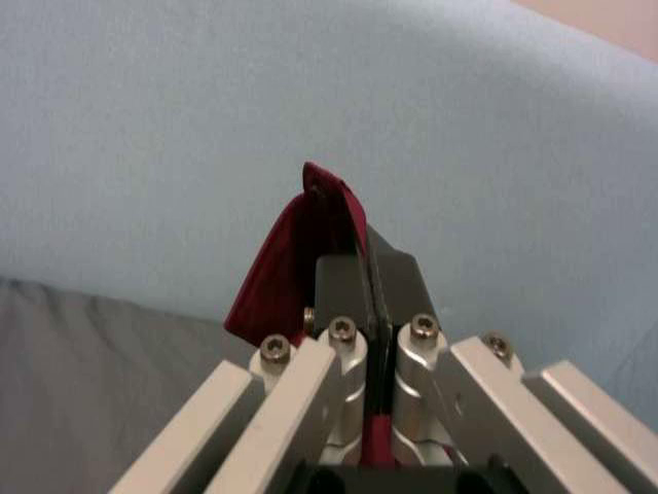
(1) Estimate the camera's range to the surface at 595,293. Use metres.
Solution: 0.505 metres.
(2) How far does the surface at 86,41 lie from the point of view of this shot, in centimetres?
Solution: 34.2 centimetres.
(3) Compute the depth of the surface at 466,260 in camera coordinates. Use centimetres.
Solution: 46.8 centimetres.
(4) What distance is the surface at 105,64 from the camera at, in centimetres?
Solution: 35.0 centimetres.
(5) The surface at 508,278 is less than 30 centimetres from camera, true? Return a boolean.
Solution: False
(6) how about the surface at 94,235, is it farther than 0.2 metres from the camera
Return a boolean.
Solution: True
